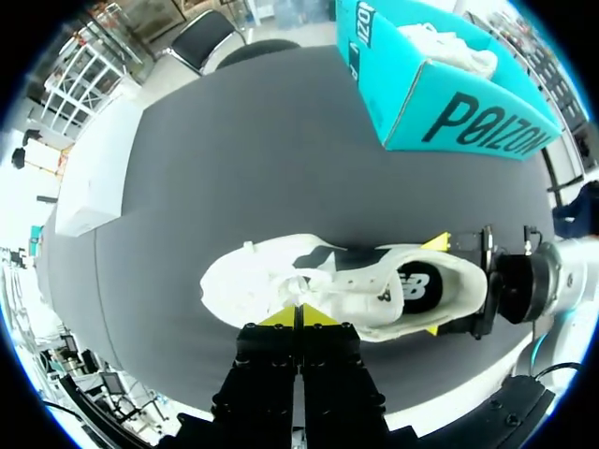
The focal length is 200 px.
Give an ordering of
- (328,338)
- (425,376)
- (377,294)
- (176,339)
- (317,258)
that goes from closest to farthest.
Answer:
(328,338) → (377,294) → (317,258) → (425,376) → (176,339)

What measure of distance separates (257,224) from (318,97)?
0.218m

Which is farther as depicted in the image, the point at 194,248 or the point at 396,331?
the point at 194,248

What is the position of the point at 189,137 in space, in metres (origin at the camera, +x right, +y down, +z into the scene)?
(-0.196, -0.163, 0.282)

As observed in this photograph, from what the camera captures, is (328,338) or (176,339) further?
(176,339)

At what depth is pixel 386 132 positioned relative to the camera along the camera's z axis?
0.207 metres

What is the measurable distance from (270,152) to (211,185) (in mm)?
98

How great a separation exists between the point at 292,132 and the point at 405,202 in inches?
7.18

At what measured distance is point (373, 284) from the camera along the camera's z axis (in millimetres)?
132

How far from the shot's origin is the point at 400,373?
0.665 ft

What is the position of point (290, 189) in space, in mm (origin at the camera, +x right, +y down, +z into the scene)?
(-12, -51, 248)

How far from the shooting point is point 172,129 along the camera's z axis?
0.292 meters

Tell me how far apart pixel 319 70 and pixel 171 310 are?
48.1cm

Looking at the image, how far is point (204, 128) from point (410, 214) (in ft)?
1.140

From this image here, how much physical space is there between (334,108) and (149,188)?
34.8 cm

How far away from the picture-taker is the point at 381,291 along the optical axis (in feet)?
0.420

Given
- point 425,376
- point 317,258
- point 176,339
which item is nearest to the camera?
point 317,258

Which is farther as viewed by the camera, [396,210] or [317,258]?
[396,210]

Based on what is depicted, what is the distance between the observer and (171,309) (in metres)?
0.251

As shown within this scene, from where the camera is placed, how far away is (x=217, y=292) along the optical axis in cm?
18.8

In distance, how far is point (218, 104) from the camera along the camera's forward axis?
11.19 inches

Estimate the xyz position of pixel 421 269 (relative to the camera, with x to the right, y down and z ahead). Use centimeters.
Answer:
(13.5, 4.5, 18.7)

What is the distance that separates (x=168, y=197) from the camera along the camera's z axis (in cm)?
27.2
